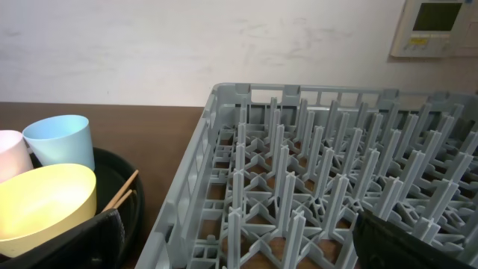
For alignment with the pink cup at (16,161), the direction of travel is left.
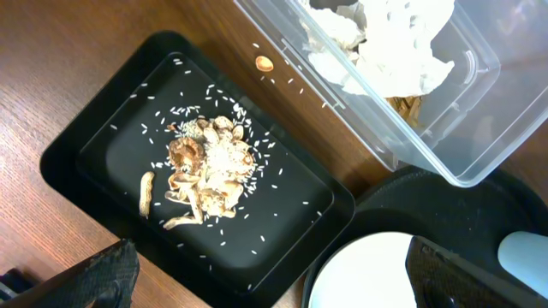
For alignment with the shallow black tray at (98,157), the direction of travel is left.
